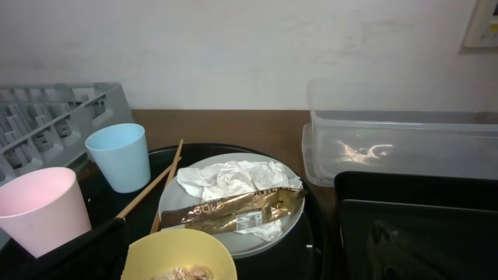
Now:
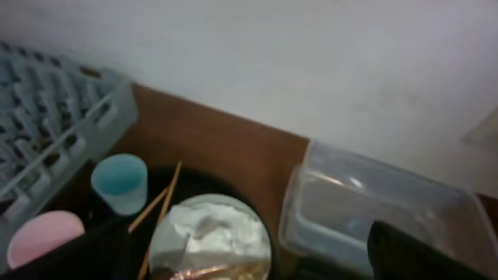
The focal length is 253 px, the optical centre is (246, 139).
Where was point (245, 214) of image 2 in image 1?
[262, 162]
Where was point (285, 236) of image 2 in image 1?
[314, 175]
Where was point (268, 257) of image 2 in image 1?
[300, 187]
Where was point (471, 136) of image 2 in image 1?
[464, 44]
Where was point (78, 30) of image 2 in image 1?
[73, 72]
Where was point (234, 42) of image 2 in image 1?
[212, 30]
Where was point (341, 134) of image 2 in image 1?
[340, 92]
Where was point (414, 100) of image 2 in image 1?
[393, 26]
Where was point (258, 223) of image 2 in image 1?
[280, 165]
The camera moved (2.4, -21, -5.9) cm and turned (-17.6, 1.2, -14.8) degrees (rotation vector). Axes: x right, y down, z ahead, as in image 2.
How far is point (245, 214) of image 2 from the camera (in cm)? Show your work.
Match in image 1: (262, 162)
Lens distortion: small
Without the rotation = (262, 162) rotated by (17.6, -1.2, 14.8) degrees = (261, 87)
Disparity in y = 87 - 214 = -127 px
Pixels from centre = 87 - 139 = -52 px
Depth = (focal length * move down - pixels from centre * move ahead) / disparity = (253 * (-21) - (-52) * (-5.9)) / (-127) = (-5313 - 306.8) / (-127) = -5619.8 / (-127) = 44.3 cm
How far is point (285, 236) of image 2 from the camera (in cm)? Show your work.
Match in image 1: (314, 175)
Lens distortion: small
Without the rotation = (314, 175) rotated by (17.6, -1.2, 14.8) degrees = (307, 113)
Disparity in y = 113 - 236 = -123 px
Pixels from centre = 113 - 139 = -26 px
Depth = (focal length * move down - pixels from centre * move ahead) / disparity = (253 * (-21) - (-26) * (-5.9)) / (-123) = (-5313 - 153.4) / (-123) = -5466.4 / (-123) = 44.4 cm
